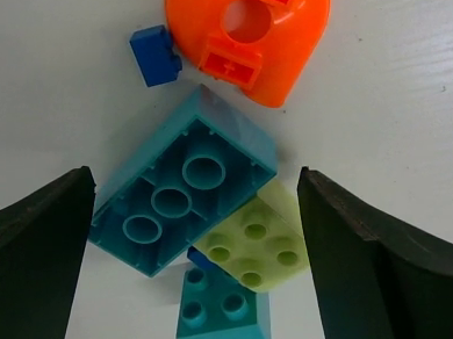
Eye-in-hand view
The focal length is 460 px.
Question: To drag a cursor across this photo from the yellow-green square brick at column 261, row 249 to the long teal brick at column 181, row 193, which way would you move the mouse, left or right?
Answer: Left.

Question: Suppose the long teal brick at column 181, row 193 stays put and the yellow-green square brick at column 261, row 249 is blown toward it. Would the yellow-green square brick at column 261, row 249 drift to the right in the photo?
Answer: No.

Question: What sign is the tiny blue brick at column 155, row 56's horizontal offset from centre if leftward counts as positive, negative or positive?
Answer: Positive.

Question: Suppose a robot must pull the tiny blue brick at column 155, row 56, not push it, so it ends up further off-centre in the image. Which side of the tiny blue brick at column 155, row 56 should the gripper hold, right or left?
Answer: Left.

